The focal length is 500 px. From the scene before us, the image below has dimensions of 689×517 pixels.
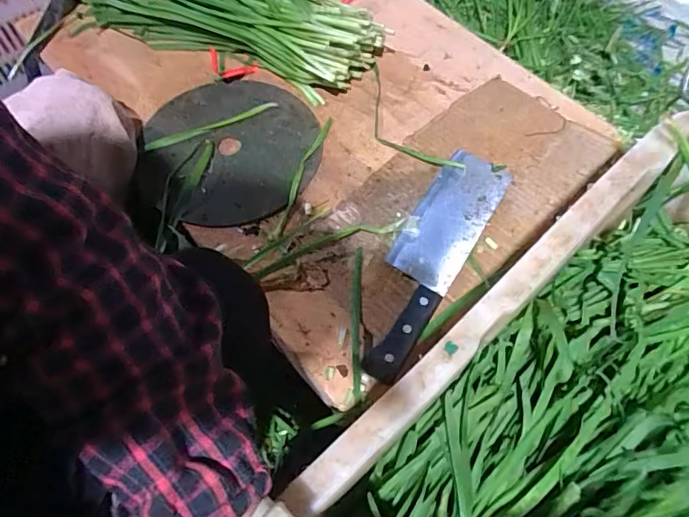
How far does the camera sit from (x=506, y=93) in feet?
1.977

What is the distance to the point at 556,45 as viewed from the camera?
0.828m

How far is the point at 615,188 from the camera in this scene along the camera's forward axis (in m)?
0.421

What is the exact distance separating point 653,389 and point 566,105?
33.9 centimetres

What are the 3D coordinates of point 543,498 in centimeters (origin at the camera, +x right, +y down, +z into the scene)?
(15.2, 18.3, 38.2)

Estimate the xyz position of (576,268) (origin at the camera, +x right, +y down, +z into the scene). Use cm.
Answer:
(23.0, 0.9, 49.6)

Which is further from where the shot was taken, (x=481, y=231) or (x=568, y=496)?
(x=481, y=231)

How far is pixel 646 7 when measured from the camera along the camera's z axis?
975 mm

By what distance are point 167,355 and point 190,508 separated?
77mm

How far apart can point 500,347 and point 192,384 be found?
11.33 inches

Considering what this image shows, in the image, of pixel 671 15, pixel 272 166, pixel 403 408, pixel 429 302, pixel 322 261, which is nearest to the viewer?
pixel 403 408

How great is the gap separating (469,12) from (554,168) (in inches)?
15.69

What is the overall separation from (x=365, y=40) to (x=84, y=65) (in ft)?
1.167

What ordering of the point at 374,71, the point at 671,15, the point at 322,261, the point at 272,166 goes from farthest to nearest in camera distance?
the point at 671,15 > the point at 374,71 > the point at 272,166 > the point at 322,261

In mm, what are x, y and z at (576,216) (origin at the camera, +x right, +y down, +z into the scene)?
(189, -34, 409)

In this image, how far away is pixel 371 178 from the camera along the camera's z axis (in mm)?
549

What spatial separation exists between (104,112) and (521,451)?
51.0 cm

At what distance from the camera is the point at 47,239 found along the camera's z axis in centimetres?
24.3

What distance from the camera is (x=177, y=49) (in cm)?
63.7

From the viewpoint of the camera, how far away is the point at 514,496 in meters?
0.389

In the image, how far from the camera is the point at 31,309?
0.237 m

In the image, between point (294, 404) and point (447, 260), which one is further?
point (294, 404)

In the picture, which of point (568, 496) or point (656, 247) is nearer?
point (568, 496)
